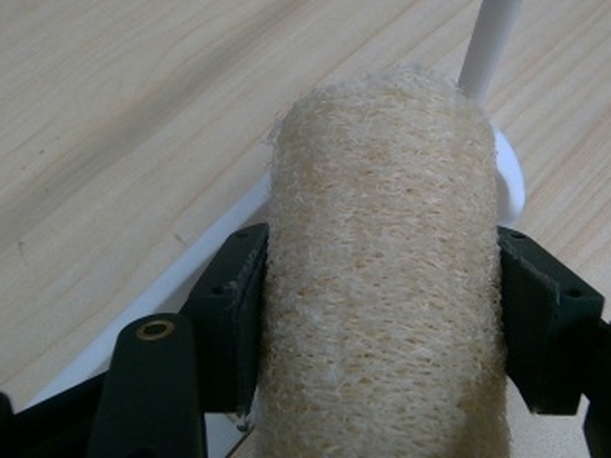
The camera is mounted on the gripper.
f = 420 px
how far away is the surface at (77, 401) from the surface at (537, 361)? ~7.3 centimetres
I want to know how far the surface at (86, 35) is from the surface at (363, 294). ~16.6 centimetres
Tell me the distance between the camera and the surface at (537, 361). ~6.5 centimetres
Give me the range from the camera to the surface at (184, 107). ~15.1 centimetres
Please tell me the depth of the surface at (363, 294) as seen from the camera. ~6.0 centimetres
